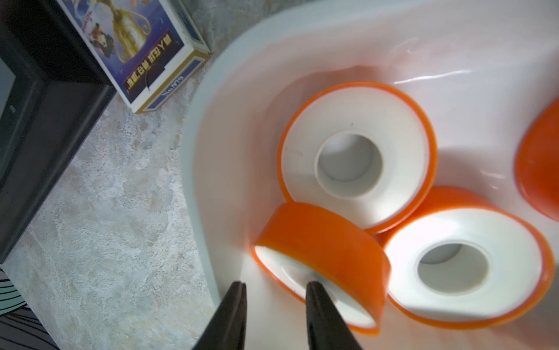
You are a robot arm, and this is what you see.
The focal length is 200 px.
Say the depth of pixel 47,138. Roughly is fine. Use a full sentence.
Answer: Pixel 47,138 has a depth from the camera of 147 millimetres.
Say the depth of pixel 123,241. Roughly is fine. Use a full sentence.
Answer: Pixel 123,241 has a depth from the camera of 206 millimetres.
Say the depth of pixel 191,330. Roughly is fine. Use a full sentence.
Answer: Pixel 191,330 has a depth from the camera of 230 millimetres.
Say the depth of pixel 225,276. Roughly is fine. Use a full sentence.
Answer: Pixel 225,276 has a depth from the camera of 95 millimetres.
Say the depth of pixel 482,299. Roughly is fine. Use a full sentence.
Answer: Pixel 482,299 has a depth from the camera of 103 millimetres.
